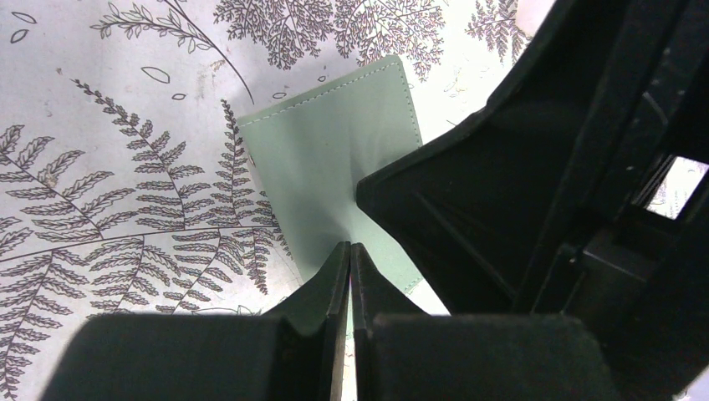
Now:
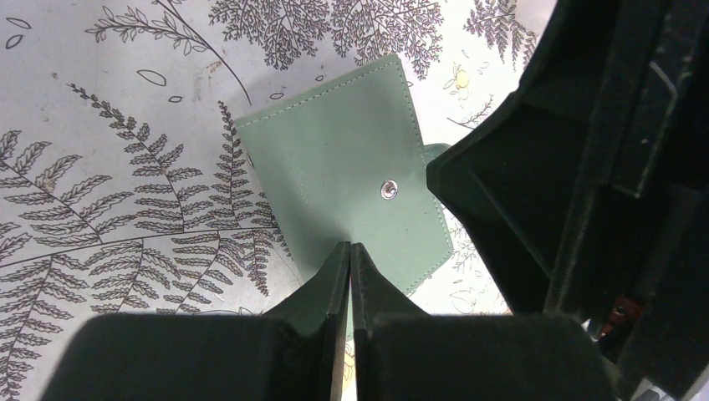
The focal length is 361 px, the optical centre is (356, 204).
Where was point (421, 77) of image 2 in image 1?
[422, 79]
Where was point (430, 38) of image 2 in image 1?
[431, 41]
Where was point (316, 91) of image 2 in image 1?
[318, 91]
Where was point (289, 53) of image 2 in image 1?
[292, 52]
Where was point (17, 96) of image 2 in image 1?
[21, 90]
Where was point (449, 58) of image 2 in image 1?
[450, 61]
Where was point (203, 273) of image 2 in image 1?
[203, 271]
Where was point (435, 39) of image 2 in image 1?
[436, 42]
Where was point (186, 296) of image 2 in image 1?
[186, 294]
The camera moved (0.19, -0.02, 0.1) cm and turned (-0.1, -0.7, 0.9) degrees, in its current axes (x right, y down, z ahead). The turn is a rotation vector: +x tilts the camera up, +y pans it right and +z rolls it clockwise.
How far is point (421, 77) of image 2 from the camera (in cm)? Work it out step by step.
In image 1: (422, 79)
Lens distortion: small
Without the rotation = (422, 79) rotated by (0.1, 0.7, -0.9) degrees = (425, 77)
Disparity in x = 425 - 421 = 4 px, too small to triangulate
Estimated depth ≈ 18.4 cm
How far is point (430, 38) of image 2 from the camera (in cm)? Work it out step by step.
In image 1: (431, 41)
Lens distortion: small
Without the rotation = (431, 41) rotated by (0.1, 0.7, -0.9) degrees = (433, 39)
Disparity in x = 433 - 430 = 3 px, too small to triangulate
Estimated depth ≈ 18.5 cm
